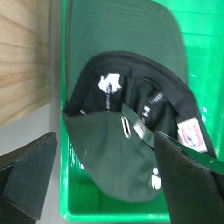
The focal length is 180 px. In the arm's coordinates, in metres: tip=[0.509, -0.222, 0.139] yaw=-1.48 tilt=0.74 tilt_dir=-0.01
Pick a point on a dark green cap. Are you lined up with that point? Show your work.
Dark green cap: pixel (110, 163)
Where the gripper would land if it went straight down: (101, 127)
Offset right in the picture ≈ 0.009 m
Offset up in the picture ≈ -0.040 m
Picture right, in the arm's axes = (cos(yaw), sin(yaw)) = (cos(-1.48), sin(-1.48)) = (0.091, -0.996)
Picture up, in the arm's axes = (-sin(yaw), cos(yaw)) = (0.996, 0.091)
Move = offset right × picture right + offset up × picture up = 0.009 × (0.091, -0.996) + (-0.040) × (0.996, 0.091) = (-0.039, -0.013) m
Goal = tip + move = (0.509, -0.222) + (-0.039, -0.013) = (0.470, -0.235) m
Distance to move = √((-0.039)² + (-0.013)²) = 0.041 m
Lined up (within 0.02 m)? 0.041 ≥ 0.02, so no
